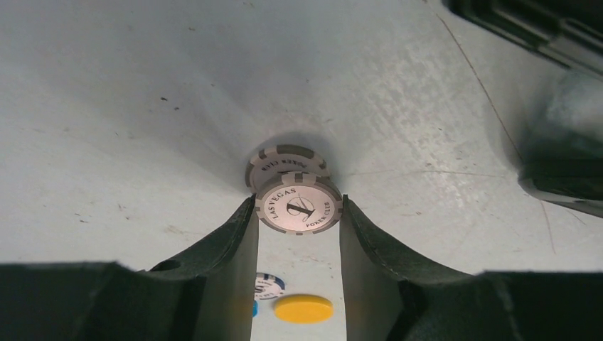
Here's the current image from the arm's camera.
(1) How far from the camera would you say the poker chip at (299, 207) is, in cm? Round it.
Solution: 14cm from the camera.
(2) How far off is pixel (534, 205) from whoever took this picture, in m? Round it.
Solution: 0.16m from the camera.
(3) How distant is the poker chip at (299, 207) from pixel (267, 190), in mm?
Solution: My estimate is 17mm.
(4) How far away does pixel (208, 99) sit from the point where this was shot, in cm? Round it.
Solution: Roughly 12cm.
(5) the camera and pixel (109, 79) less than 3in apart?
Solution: No.
